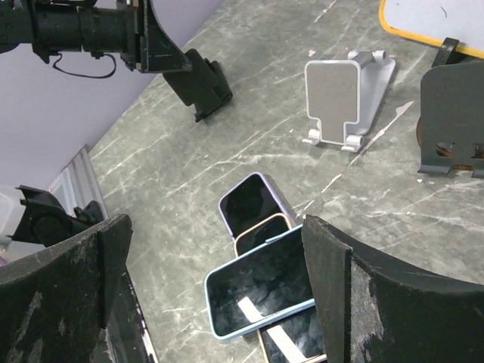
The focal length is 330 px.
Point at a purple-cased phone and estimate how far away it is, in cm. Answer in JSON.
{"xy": [250, 202], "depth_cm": 41.5}
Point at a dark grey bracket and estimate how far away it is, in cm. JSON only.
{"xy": [471, 117], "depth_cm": 27.6}
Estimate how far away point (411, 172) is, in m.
0.334
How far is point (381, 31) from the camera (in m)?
0.433
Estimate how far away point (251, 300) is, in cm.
32.9
